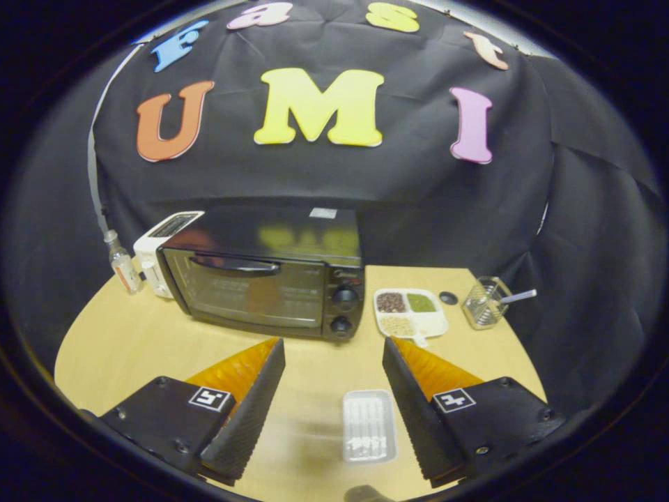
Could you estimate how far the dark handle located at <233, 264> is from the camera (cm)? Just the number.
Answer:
28.6
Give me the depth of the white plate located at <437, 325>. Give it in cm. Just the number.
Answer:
40.9
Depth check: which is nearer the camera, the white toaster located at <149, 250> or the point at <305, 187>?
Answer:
white toaster located at <149, 250>
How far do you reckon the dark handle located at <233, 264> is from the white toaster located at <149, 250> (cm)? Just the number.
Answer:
25.6
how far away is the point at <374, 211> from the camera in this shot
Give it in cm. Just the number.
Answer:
64.2
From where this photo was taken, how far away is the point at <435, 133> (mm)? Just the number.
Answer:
516
